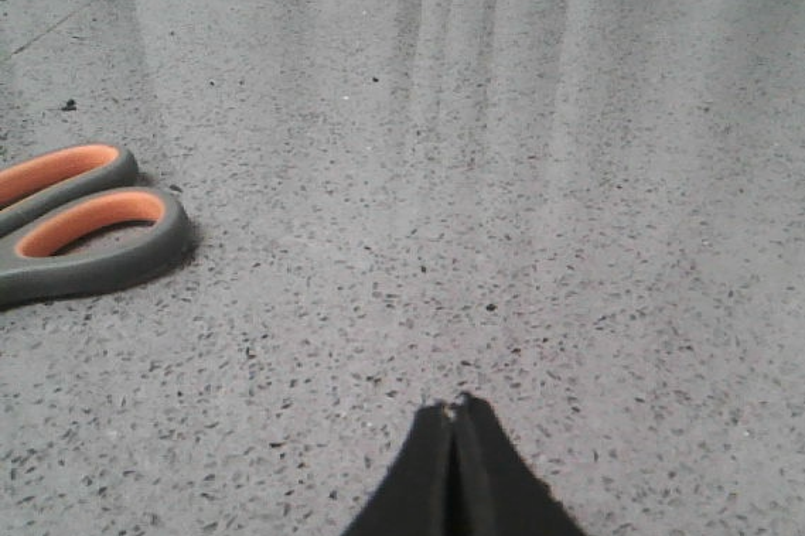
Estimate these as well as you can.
Measured against the claw, the scissors at (x=61, y=195) lie left.
In the end effector frame, the vertical misalignment between the approach axis and the scissors at (x=61, y=195) is 1.3 centimeters up.
The forward offset of the scissors at (x=61, y=195) from the gripper's fingertips along the gripper's pointing direction is 12.3 centimeters.
